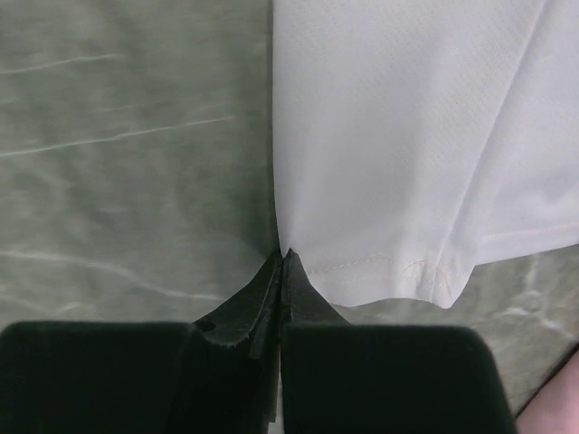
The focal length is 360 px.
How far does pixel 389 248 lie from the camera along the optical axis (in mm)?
164

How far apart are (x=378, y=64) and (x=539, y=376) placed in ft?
0.963

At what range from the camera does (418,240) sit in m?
0.164

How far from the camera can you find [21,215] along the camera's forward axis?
118 millimetres

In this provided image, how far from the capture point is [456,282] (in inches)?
7.24

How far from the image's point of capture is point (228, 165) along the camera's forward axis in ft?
0.404

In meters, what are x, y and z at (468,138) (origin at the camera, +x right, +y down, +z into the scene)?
(0.066, -0.030, 0.137)

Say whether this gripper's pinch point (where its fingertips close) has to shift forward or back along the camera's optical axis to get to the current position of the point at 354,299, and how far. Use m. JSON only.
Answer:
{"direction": "forward", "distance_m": 0.028}

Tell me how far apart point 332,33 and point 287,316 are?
0.267 ft

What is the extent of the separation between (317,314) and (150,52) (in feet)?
0.274

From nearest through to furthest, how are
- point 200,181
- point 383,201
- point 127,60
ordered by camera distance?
point 127,60, point 200,181, point 383,201

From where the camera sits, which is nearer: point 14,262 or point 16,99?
point 16,99

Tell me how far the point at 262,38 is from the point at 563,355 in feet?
1.011

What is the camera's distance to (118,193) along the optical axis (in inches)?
4.76

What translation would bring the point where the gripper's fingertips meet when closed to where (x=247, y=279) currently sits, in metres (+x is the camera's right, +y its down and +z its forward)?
(-0.016, 0.010, 0.007)

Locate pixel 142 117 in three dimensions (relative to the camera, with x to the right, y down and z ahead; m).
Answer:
(-0.047, -0.030, 0.108)

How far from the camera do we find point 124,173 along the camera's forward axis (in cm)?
11.7

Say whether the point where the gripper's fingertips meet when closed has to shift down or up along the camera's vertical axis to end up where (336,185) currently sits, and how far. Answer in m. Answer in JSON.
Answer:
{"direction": "up", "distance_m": 0.030}

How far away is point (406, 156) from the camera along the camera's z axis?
5.33 inches

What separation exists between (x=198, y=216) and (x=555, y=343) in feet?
0.873

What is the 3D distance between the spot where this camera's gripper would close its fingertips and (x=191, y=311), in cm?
5.0

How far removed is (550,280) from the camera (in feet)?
0.667

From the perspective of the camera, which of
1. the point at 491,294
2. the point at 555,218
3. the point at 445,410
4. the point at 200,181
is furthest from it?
the point at 491,294

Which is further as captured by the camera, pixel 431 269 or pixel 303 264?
pixel 431 269

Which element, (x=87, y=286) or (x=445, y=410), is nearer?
(x=445, y=410)

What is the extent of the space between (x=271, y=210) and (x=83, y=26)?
0.263 ft

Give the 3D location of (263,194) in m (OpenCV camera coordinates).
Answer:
(-0.012, -0.008, 0.133)
